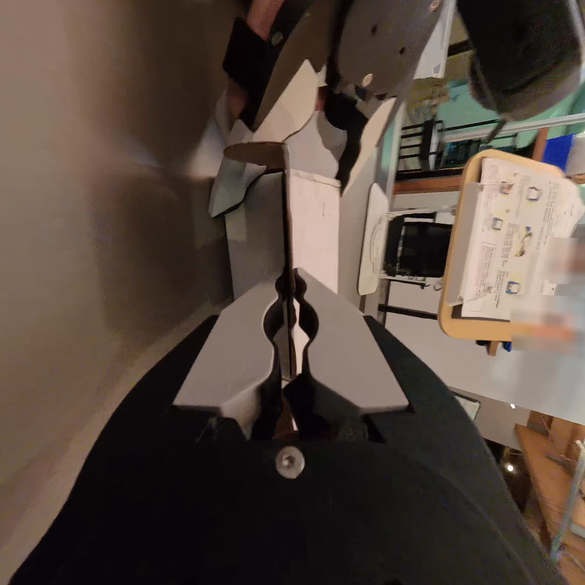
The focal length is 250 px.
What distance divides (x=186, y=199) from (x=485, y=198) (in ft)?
1.665

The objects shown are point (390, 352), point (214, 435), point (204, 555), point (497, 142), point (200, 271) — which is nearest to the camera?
point (204, 555)

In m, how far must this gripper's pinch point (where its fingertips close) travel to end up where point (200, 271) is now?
0.071

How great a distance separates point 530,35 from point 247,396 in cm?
14.5

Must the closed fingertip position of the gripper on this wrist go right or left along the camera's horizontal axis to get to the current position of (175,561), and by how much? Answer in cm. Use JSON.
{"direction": "left", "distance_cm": 1.9}

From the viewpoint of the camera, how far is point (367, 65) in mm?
132

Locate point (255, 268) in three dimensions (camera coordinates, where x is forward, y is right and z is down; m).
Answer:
(0.177, -0.027, -0.017)

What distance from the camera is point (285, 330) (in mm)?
146

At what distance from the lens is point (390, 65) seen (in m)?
0.141

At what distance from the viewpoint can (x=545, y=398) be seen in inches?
140.15

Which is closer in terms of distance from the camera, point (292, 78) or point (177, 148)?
point (292, 78)

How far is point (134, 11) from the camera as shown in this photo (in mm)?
122

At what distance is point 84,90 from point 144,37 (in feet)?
0.155

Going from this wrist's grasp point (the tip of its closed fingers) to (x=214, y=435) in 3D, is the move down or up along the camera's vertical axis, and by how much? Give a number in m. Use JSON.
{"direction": "down", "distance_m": 0.049}

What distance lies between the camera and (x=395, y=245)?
2057mm

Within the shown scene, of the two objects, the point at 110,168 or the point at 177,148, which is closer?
the point at 110,168

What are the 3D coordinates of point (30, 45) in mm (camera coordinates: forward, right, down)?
(95, -102, -96)

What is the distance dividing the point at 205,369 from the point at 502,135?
4.994 m

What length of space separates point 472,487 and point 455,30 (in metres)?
3.729

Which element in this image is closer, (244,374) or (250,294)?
(244,374)

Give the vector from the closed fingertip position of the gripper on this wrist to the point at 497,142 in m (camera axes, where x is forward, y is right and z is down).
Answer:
(4.033, 3.499, -2.549)

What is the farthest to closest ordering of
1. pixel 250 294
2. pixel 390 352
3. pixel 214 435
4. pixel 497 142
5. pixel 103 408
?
pixel 497 142
pixel 103 408
pixel 250 294
pixel 390 352
pixel 214 435

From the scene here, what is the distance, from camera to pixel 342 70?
0.125 meters

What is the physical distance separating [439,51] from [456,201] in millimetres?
3982

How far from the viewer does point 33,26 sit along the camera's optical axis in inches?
3.76

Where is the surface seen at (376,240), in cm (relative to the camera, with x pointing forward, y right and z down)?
(54.5, 18.6, -11.6)

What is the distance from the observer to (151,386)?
6.8cm
